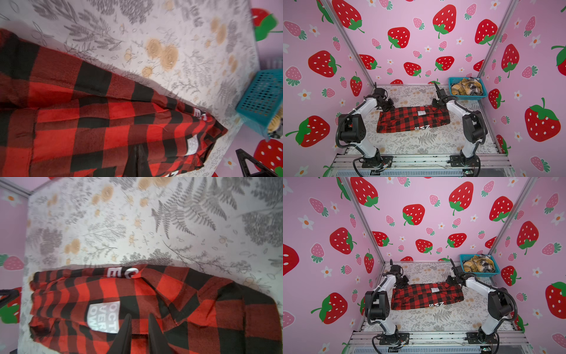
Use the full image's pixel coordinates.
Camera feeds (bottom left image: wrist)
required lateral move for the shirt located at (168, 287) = right
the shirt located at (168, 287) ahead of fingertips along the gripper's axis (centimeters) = 7.3
